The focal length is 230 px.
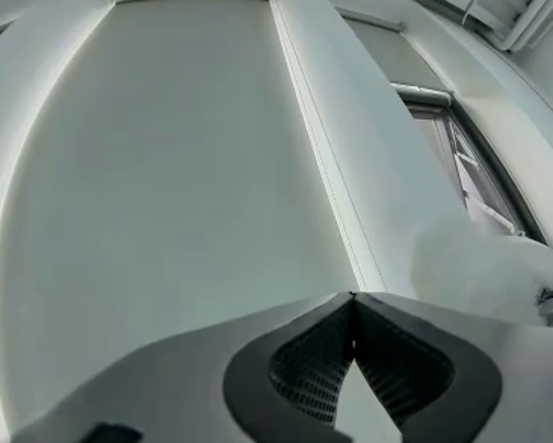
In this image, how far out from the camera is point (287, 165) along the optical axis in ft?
1.592

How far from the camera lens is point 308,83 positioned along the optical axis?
517mm

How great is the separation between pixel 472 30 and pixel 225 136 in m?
2.067

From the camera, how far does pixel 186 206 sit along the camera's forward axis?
43.5 centimetres

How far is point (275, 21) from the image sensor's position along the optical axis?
27.89 inches

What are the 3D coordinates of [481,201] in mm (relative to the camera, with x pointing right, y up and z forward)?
(869, 57, 722)

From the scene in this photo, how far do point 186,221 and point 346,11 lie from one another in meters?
1.237

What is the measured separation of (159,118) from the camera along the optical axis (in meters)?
0.496

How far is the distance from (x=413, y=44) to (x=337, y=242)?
1.270m

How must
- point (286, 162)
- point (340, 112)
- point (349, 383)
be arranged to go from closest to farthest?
point (349, 383)
point (340, 112)
point (286, 162)

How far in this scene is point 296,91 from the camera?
570mm

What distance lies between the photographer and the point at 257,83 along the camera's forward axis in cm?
56.5

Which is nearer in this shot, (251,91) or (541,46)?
(251,91)

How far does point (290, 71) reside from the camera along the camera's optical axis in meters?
0.599

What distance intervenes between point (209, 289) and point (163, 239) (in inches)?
4.62

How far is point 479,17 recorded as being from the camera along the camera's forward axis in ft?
2.577

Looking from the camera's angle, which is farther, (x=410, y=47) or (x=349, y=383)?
(x=410, y=47)

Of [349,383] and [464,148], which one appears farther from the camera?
[464,148]

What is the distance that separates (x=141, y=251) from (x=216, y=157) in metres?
0.226

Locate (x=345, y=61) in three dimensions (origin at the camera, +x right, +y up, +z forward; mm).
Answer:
(124, 331, 384)

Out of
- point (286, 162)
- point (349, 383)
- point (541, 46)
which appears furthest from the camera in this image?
point (541, 46)

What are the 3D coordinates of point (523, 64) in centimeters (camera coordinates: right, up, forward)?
(208.3, 136.5, 91.5)

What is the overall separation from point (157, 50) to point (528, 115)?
133.1 centimetres
